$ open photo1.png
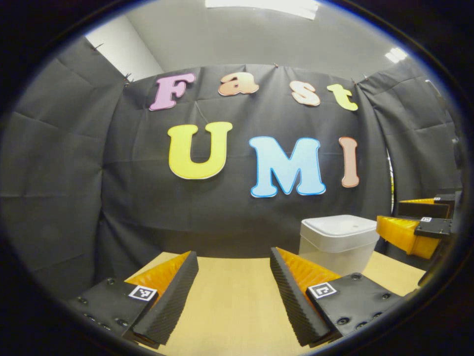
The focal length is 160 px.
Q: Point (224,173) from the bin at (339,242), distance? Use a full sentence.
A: Going straight from point (224,173) to the bin at (339,242) covers 24.1 inches.
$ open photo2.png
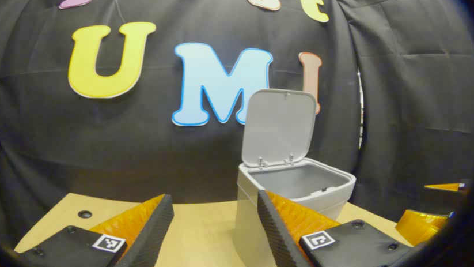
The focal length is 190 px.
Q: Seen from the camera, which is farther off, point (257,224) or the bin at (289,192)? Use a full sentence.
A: Of the pair point (257,224) and the bin at (289,192), the one farther out is the bin at (289,192).
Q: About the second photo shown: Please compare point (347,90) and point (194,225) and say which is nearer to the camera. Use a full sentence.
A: Between point (194,225) and point (347,90), the nearer to the camera turns out to be point (194,225).
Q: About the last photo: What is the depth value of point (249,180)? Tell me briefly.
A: The range from the camera to point (249,180) is 14.7 inches.
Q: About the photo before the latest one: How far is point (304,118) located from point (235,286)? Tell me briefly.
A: The 3D distance between point (304,118) and point (235,286) comes to 41.0 inches.
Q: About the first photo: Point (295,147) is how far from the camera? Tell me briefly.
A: The depth of point (295,147) is 31.1 inches.
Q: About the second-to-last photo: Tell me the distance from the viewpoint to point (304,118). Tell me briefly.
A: Point (304,118) lies at roughly 32.9 inches from the camera.
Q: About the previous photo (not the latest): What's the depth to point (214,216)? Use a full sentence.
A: The estimated depth of point (214,216) from the camera is 29.7 inches.
